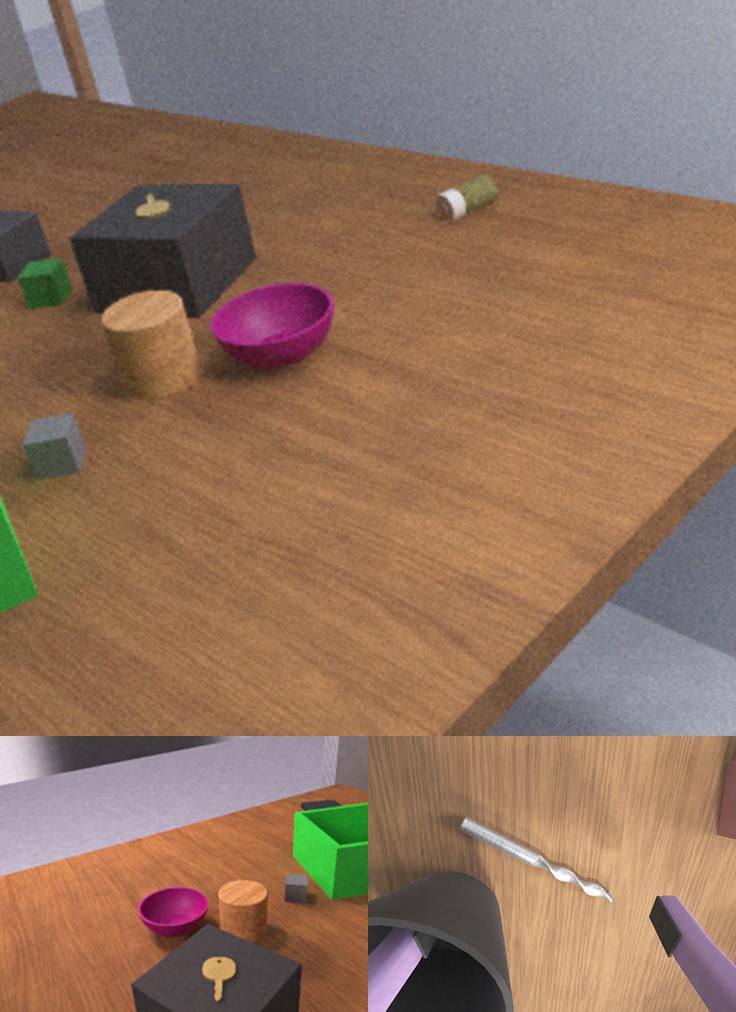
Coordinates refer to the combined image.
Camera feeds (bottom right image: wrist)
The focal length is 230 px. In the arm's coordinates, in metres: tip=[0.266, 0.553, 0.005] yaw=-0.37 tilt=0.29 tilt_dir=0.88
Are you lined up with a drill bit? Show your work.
Drill bit: pixel (528, 856)
Spot straight below the gripper: (542, 876)
Gap right in the image ~ -0.009 m
Gap up in the image ~ 0.017 m
Image right, in the arm's axes = (cos(yaw), sin(yaw)) = (cos(-0.37), sin(-0.37)) = (0.932, -0.362)
Image up, in the arm's axes = (-sin(yaw), cos(yaw)) = (0.362, 0.932)
Move = gap right * image right + gap up * image up = -0.009 * (0.932, -0.362) + 0.017 * (0.362, 0.932) = (-0.002, 0.019) m
New position = tip + move = (0.266, 0.553) + (-0.002, 0.019) = (0.264, 0.572) m
Length of the move = sqrt((-0.002)**2 + 0.019**2) = 0.019 m
Lined up (within 0.02 m)? 0.019 < 0.02, so yes
